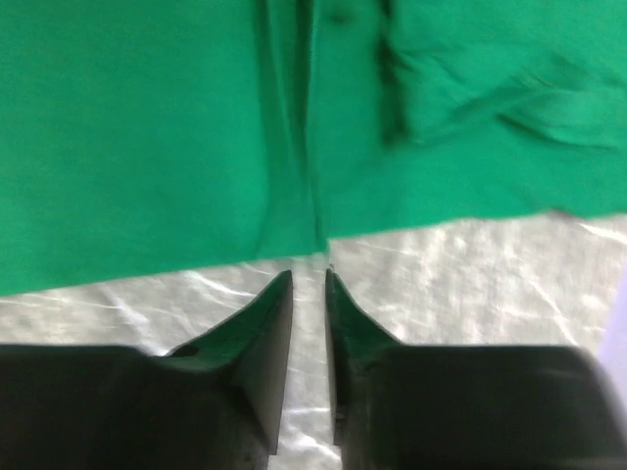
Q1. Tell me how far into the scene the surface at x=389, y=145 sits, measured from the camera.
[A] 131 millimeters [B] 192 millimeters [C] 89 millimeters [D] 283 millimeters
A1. [B]

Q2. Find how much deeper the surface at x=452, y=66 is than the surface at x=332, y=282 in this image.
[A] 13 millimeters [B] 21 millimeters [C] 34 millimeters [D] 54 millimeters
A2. [C]

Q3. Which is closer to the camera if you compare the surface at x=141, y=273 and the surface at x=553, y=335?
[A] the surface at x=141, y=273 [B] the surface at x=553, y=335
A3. [A]

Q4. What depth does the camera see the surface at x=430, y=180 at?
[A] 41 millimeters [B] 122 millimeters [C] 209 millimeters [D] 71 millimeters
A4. [C]

